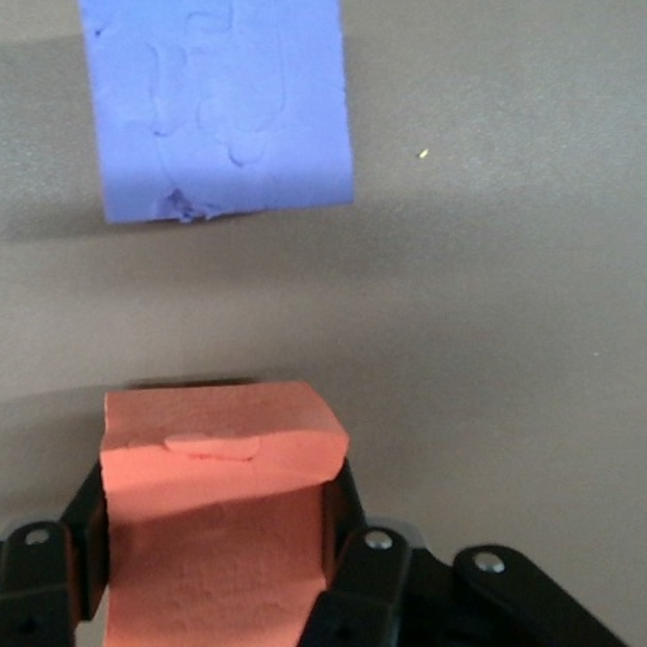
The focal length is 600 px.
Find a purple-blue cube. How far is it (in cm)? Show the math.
Position in the image: (216, 53)
Edge pixels: (94, 94), (343, 75)
Apparent size = sqrt((343 - 94)^2 + (94 - 75)^2) = 250 px
True size: about 6.1 cm
Distance from the camera = focal length * true size / apparent size = 600 * 6.1 / 250 = 14.6 cm
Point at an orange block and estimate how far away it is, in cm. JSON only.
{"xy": [216, 469], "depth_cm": 14.1}
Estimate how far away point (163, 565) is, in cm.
14.1
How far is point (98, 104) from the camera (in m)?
0.14
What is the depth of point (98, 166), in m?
0.19
